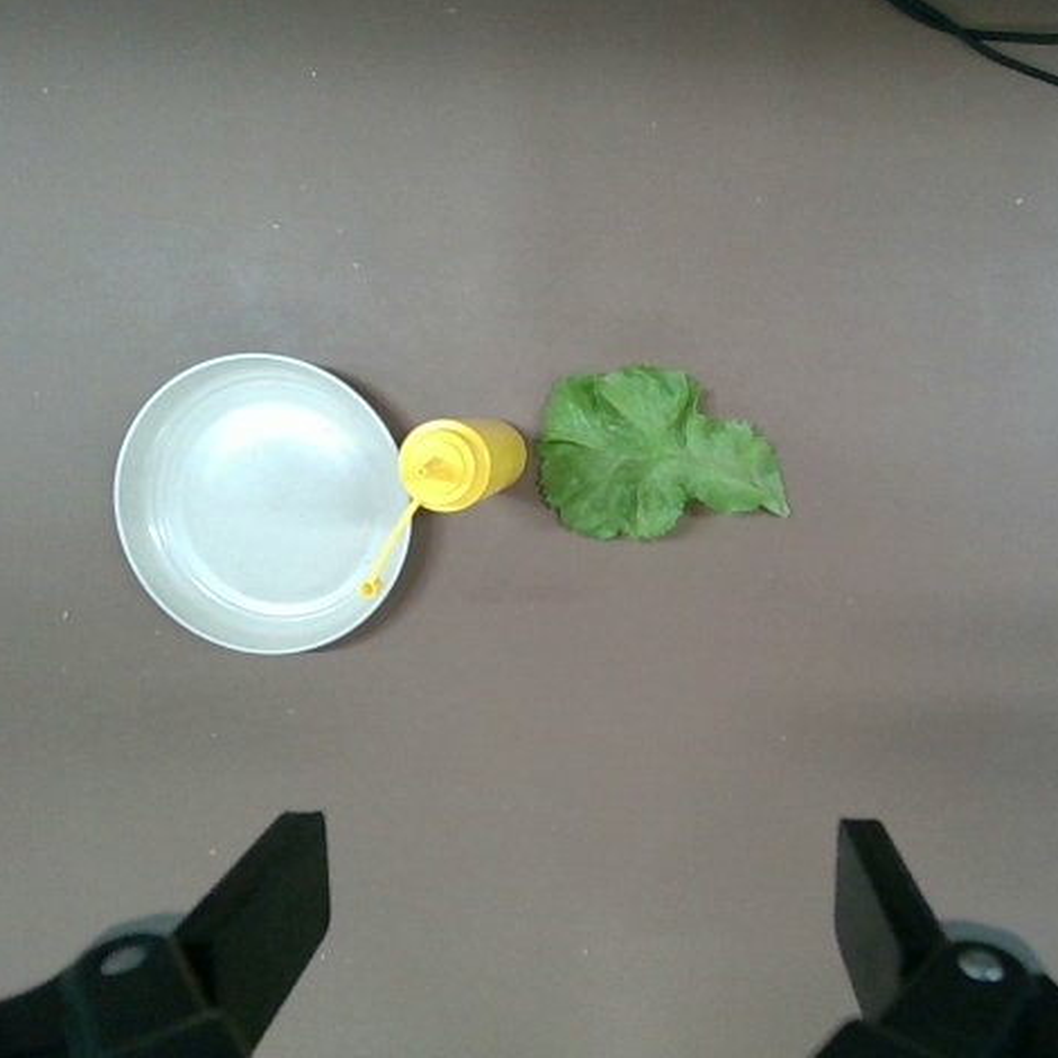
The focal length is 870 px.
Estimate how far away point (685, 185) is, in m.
0.556
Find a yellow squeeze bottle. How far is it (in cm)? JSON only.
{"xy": [464, 462], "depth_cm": 43.1}
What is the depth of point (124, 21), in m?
0.559
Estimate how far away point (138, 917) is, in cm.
63.6
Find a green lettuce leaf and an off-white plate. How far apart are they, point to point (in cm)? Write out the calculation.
Green lettuce leaf: pixel (653, 453), depth ≈ 55.7 cm
Off-white plate: pixel (259, 500), depth ≈ 58.5 cm
Gap across the image ≈ 26.7 cm
Depth gap = 58.5 − 55.7 = 2.8 cm
Straight-line distance = √(gap across the image² + depth gap²) = √(26.7² + 2.8²) = 26.8 cm
